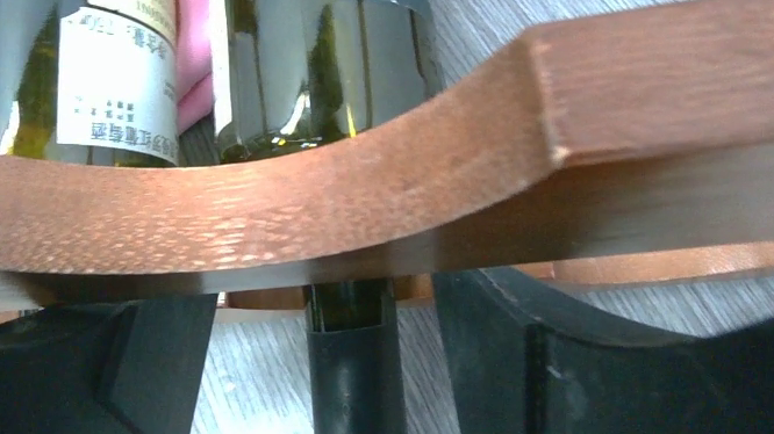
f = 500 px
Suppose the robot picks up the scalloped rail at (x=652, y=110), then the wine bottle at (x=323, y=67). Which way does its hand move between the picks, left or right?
Left.
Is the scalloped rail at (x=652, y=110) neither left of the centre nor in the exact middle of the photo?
Yes.
